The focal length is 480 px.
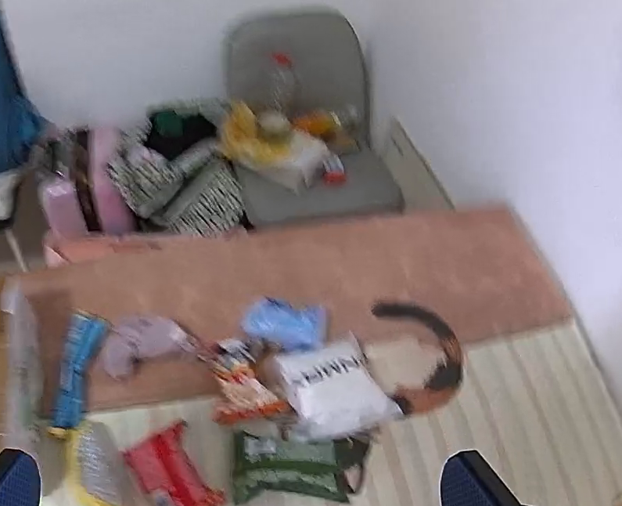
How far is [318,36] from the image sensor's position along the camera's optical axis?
47.35 inches

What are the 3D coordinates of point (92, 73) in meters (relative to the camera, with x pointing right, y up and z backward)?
(-0.565, 0.501, -1.151)

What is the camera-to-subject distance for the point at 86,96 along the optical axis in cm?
119.8

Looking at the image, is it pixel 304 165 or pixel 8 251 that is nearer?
pixel 304 165

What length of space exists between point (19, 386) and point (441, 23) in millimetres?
986

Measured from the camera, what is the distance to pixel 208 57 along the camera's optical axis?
4.014ft

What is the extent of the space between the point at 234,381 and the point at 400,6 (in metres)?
0.957

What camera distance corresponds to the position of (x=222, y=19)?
1.147 m

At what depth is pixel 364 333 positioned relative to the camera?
63.6 centimetres

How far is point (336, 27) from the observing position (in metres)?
1.204

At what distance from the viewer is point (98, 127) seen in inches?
49.03

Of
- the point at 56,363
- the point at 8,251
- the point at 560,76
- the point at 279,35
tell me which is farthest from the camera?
the point at 8,251

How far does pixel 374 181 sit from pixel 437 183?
23.2 centimetres

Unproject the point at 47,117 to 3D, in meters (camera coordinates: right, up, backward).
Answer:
(-0.731, 0.409, -1.201)

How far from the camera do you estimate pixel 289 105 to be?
1.277 metres

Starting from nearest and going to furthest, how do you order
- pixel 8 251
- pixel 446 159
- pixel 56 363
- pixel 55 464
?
pixel 55 464, pixel 56 363, pixel 446 159, pixel 8 251

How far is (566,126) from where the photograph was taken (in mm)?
657

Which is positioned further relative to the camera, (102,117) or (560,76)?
(102,117)

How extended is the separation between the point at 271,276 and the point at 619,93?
0.561m

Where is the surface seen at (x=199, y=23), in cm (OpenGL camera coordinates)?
(-26.7, 60.3, -113.7)

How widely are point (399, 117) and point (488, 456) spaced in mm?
886

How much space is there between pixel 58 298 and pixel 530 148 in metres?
0.779

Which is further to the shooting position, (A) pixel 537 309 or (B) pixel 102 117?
(B) pixel 102 117
